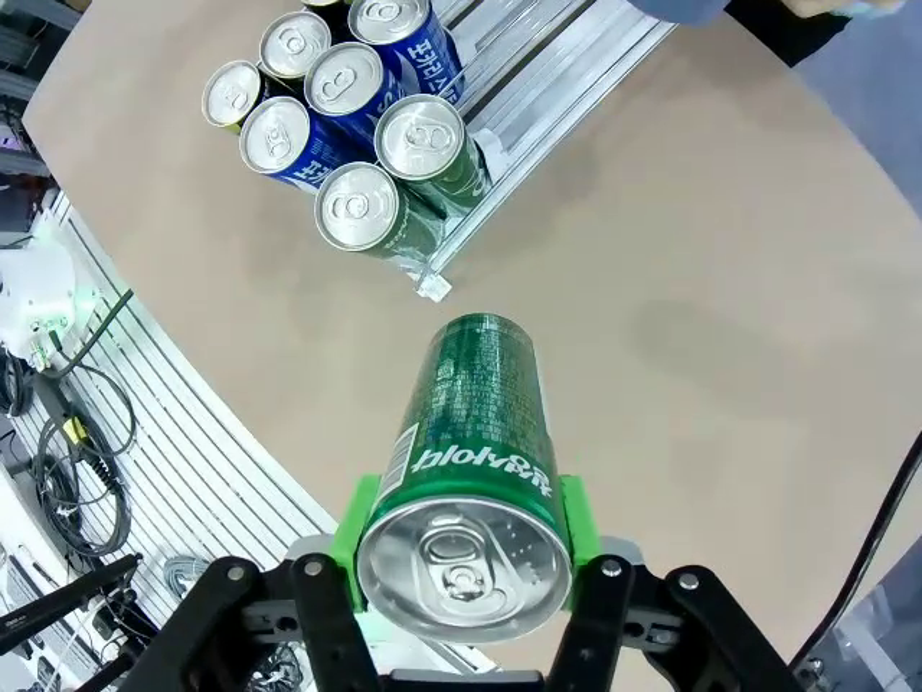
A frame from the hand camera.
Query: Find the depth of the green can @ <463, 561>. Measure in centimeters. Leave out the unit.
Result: 10.7
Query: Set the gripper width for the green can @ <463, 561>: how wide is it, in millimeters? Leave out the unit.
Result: 44
